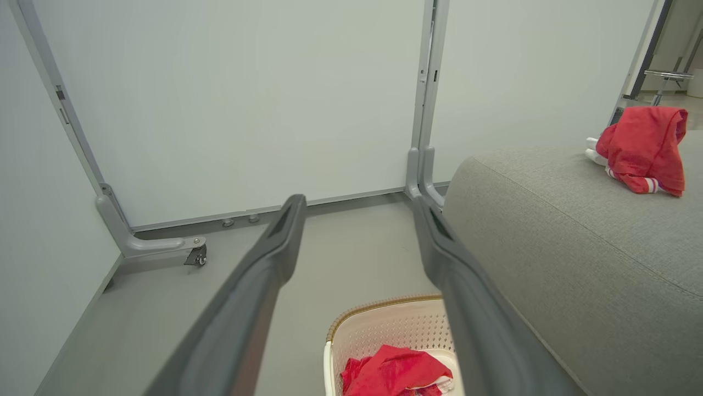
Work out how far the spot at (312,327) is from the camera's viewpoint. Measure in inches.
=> About 24.7 inches.
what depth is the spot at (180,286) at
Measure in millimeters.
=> It's roughly 728 millimeters from the lens.
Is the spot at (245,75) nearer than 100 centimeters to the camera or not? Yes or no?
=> yes
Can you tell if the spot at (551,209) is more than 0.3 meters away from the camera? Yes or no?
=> yes
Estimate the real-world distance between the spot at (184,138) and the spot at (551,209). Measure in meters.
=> 0.887 meters or so.
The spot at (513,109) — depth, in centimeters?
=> The camera is 102.5 centimeters from the spot at (513,109).
